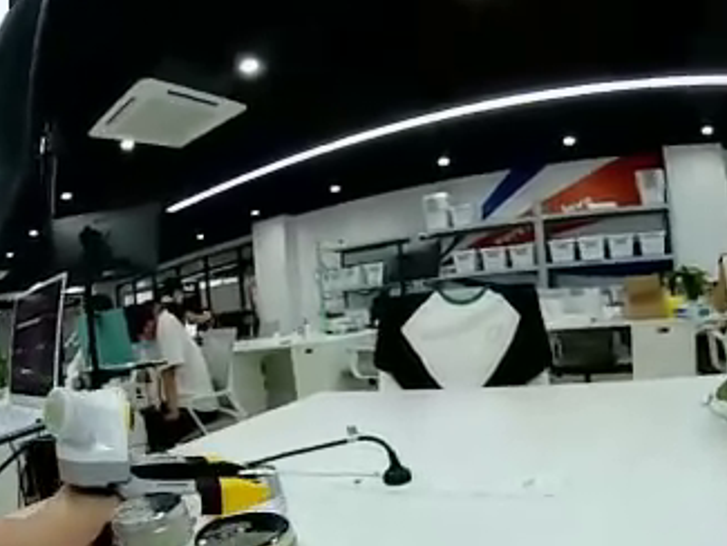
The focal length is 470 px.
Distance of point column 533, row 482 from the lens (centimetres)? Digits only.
47.9
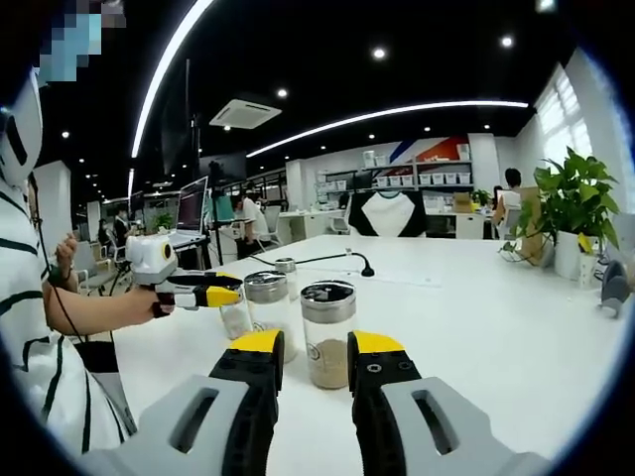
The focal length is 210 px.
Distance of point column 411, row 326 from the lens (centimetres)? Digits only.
29.7
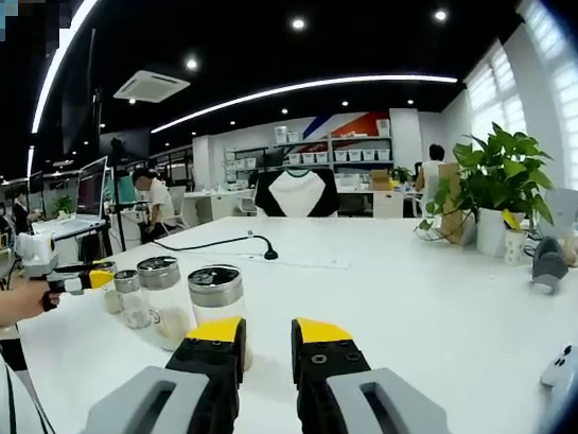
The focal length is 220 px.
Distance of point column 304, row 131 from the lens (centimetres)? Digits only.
530.2
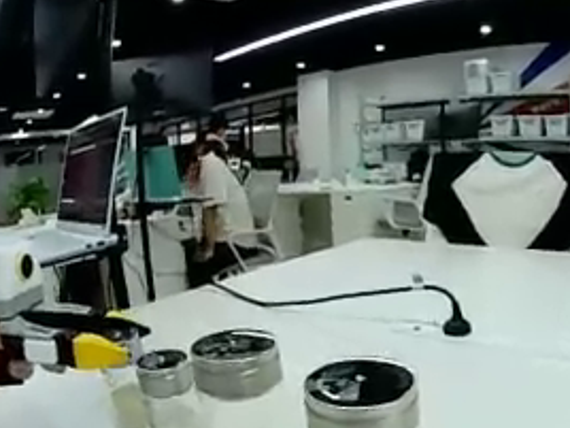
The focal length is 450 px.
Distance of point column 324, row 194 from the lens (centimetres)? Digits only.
403.3
